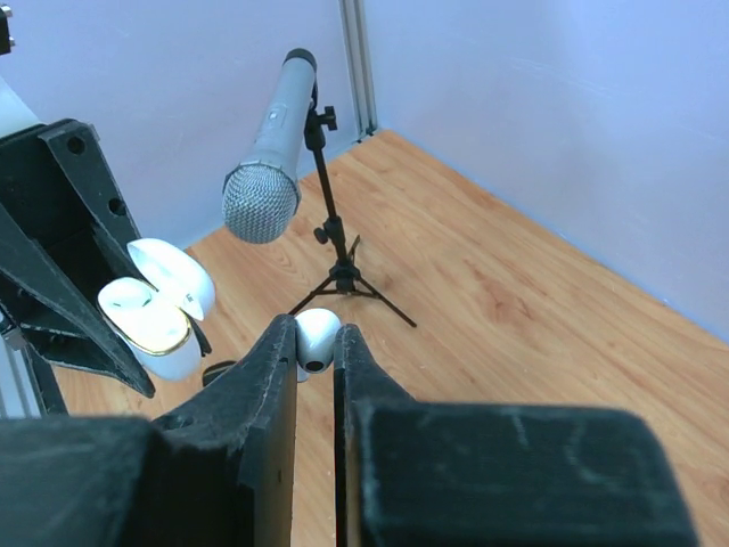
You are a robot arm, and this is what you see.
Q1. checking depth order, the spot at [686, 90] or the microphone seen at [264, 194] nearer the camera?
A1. the microphone seen at [264, 194]

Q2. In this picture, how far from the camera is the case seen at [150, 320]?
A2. ~19.2 cm

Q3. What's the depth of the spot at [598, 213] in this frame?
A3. ~66.3 cm

